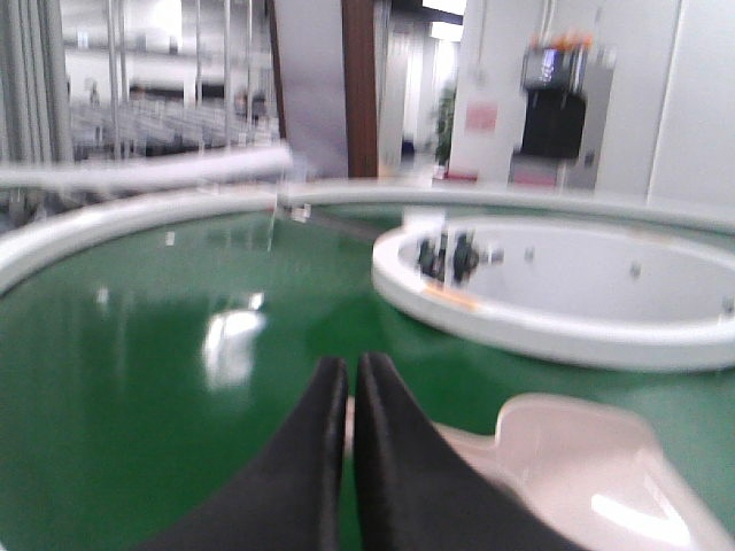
Report fingertip-to-dustpan at (x=586, y=471) range. No need to be exact. Say it as you would aloud.
Thirty-eight centimetres

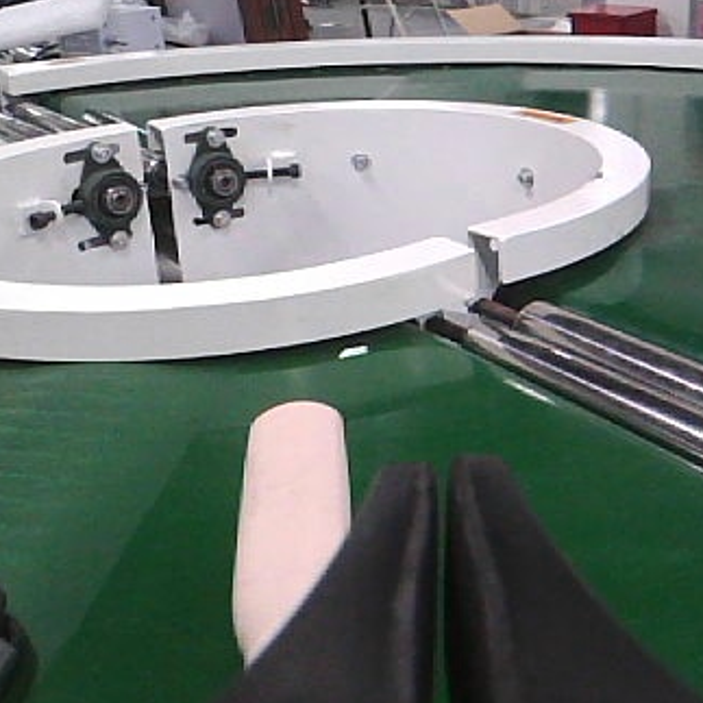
Report fingertip-to-broom at (x=292, y=512) range. No need to be exact. Say it as you would aloud.
Twenty-five centimetres

